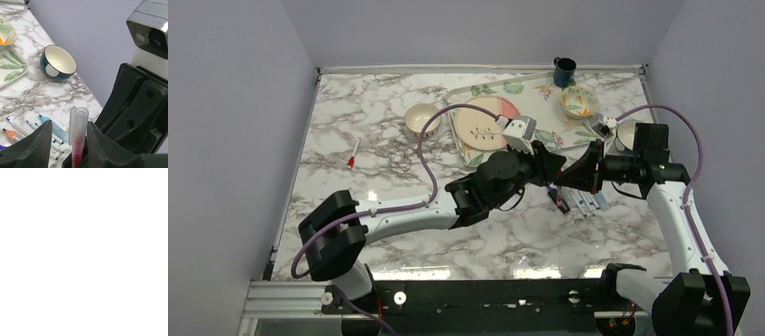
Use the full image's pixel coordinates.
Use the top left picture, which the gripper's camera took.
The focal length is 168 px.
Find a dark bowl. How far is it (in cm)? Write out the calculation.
Location: (59, 62)
Opposite edges: (42, 55), (75, 72)
Size in the image = √((75 − 42)² + (72 − 55)²) = 37 px
Actual size ≈ 11.0 cm
Distance = focal length × actual size ÷ size in the image = 168 × 11.0 ÷ 37 = 49.9 cm
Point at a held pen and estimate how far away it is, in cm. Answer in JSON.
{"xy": [75, 157], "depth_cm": 15.6}
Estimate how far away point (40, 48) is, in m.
0.580
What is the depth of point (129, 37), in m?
0.522
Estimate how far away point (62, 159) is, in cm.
41.2
